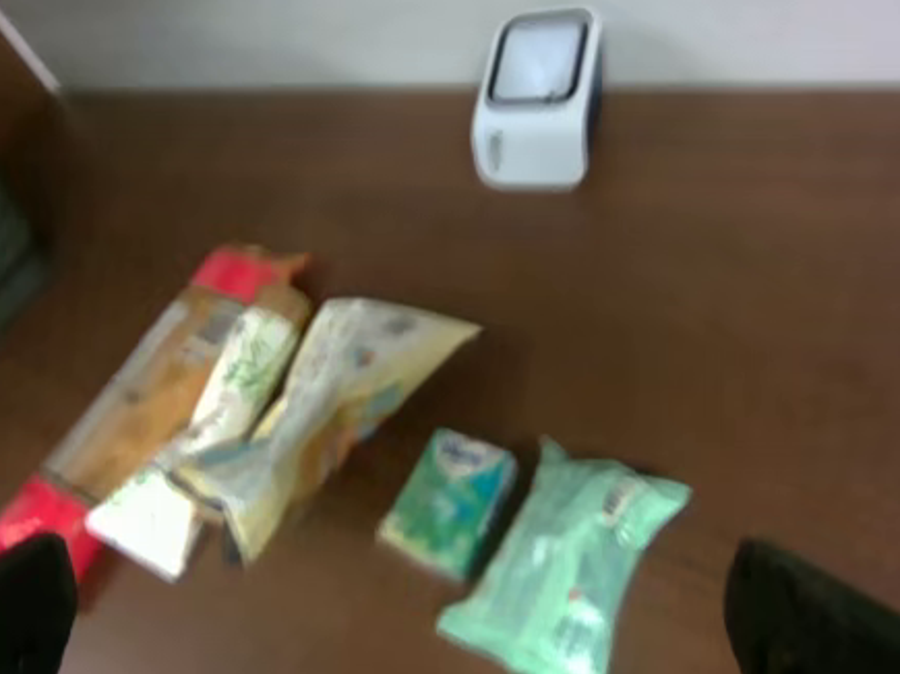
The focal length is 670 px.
Q: how far between the scanner at (536,96) and the green box at (452,501)
Options: 13 in | 27 in
A: 13 in
Q: Which one's further back, the green box or the wipes pack?
Options: the wipes pack | the green box
A: the green box
Q: What's the span of the green box along its longest direction?
Options: 2 in | 1 in | 3 in
A: 3 in
Q: Quick check: width of the green box? Roughly is fine.
A: 2 in
